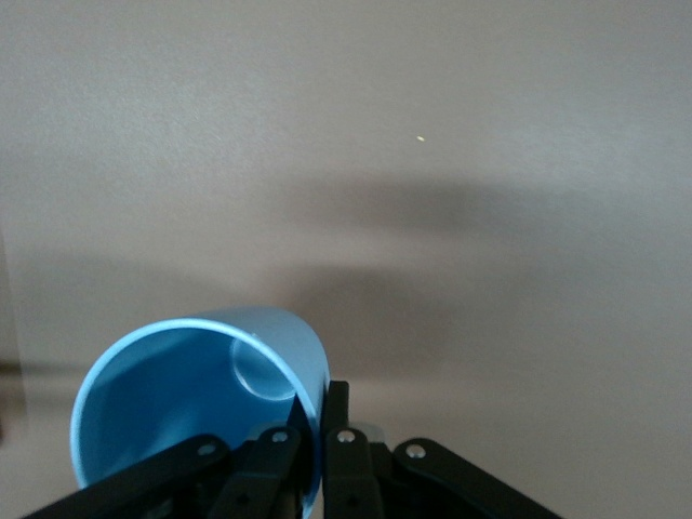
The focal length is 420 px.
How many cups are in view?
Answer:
One
Which is closer to where the photo was taken from, the light-blue cup located at [185, 378] or the point at [576, 298]?
Answer:
Looks like the light-blue cup located at [185, 378].
I'd like to know the distance between the point at [424, 154] and the light-blue cup located at [185, 378]. (in metres)
Answer:
It comes to 0.19 metres.
how far away is the point at [218, 488] from the point at [562, 24]
(in metres)
Answer:
I get 0.30 metres.
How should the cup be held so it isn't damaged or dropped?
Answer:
Grip its wall gently but firmly
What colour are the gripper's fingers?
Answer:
Black
